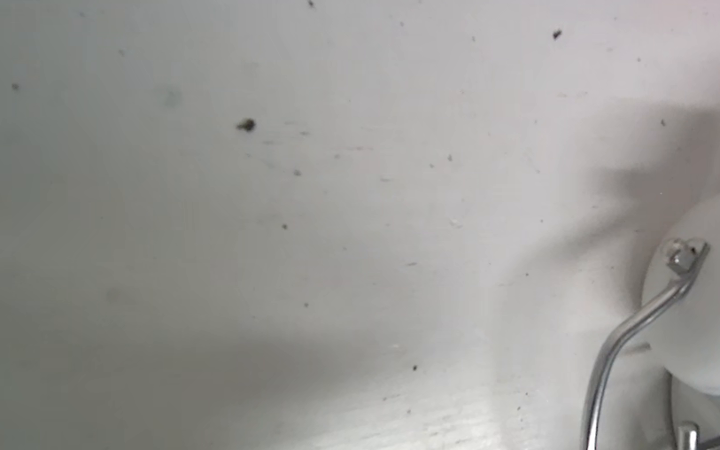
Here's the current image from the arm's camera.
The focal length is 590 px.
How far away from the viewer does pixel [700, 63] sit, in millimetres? 150
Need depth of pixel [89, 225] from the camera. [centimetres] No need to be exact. 12
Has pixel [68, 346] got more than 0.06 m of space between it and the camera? yes
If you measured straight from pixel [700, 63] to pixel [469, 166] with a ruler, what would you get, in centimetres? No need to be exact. 8
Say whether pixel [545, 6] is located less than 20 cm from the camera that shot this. yes
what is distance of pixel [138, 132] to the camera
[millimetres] 118
